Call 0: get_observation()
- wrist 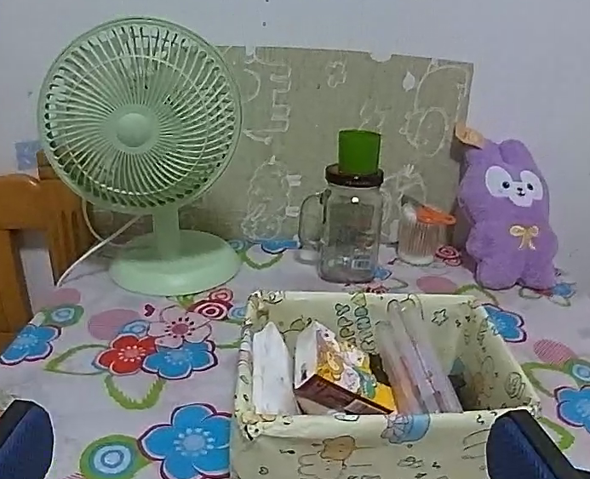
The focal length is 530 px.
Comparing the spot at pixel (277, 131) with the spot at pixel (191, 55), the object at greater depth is the spot at pixel (277, 131).
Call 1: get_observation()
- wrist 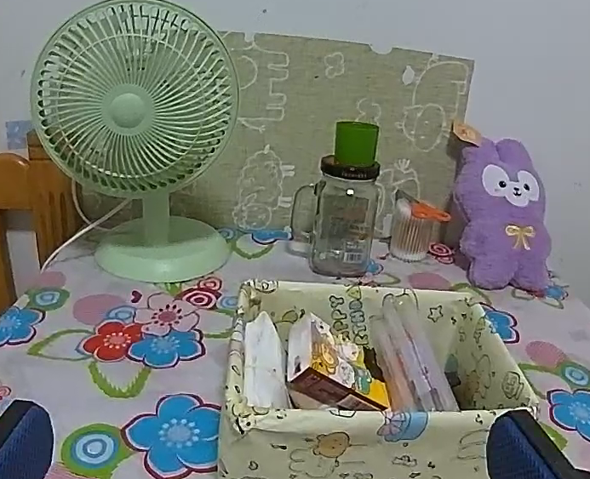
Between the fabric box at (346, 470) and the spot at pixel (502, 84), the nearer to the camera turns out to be the fabric box at (346, 470).
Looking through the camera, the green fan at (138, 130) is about 48.5 cm away.
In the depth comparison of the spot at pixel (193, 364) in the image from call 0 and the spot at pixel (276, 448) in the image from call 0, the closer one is the spot at pixel (276, 448) in the image from call 0.
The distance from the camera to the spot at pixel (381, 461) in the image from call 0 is 29.9 cm.
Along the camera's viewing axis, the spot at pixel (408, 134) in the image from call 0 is 73.8 cm out.
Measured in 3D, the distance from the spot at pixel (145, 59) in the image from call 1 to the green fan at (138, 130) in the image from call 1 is 7.0 cm.
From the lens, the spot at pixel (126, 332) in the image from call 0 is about 53.2 cm away.
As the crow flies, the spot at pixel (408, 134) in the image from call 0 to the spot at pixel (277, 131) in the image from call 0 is 18.8 cm.
